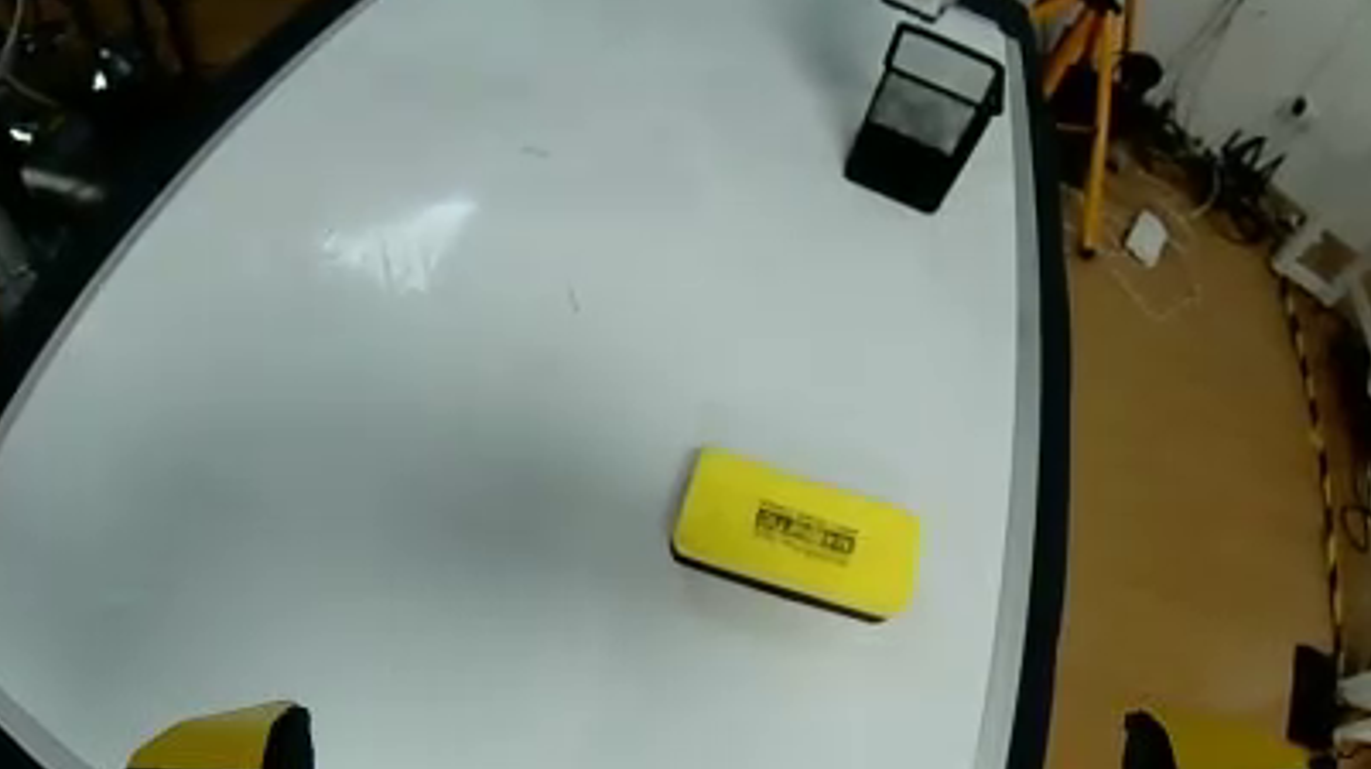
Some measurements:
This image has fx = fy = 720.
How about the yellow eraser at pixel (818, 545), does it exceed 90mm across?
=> nope
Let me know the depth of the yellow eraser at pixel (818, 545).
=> about 308mm
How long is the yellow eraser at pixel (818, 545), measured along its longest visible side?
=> about 106mm
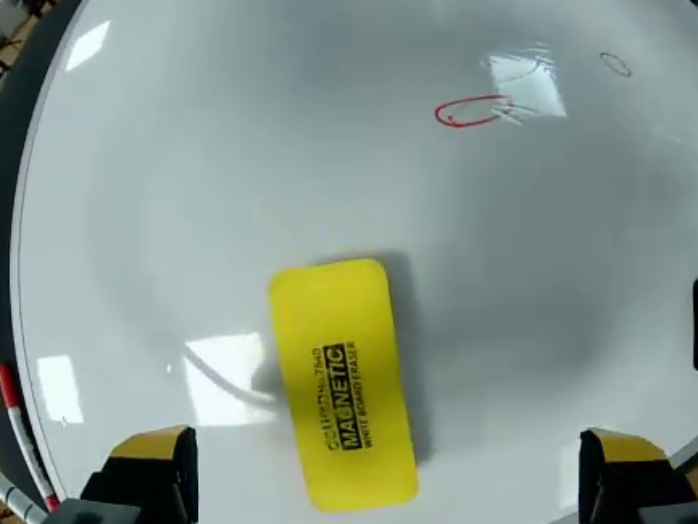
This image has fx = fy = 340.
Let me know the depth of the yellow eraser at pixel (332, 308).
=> about 133mm
